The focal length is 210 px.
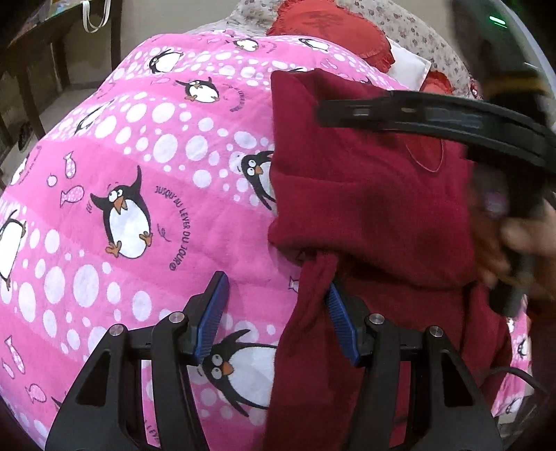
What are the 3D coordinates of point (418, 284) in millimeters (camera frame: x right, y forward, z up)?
(117, 142, -47)

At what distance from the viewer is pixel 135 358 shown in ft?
0.198

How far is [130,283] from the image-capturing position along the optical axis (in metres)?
0.098

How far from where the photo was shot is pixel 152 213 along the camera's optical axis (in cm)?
11.9

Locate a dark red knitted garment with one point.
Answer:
[368,207]

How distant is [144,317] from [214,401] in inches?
2.41

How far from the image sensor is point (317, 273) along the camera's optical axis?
0.120 m

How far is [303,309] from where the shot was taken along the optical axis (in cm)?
11.3

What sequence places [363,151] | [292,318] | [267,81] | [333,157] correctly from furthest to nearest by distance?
[267,81], [363,151], [333,157], [292,318]

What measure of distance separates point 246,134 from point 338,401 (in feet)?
0.680

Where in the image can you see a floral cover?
(417, 35)

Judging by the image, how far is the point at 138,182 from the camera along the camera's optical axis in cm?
12.0

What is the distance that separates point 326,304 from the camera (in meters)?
0.114

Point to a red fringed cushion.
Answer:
(330, 31)

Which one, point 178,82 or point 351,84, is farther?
point 351,84

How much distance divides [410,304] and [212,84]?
0.271 m

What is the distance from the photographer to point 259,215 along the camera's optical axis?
145 millimetres

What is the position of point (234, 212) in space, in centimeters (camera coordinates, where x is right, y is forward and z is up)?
(-2.7, 13.9, 0.9)

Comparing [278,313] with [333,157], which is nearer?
[278,313]

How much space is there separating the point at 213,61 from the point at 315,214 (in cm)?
22.6

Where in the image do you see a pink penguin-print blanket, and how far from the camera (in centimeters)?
[146,180], 12.3 centimeters
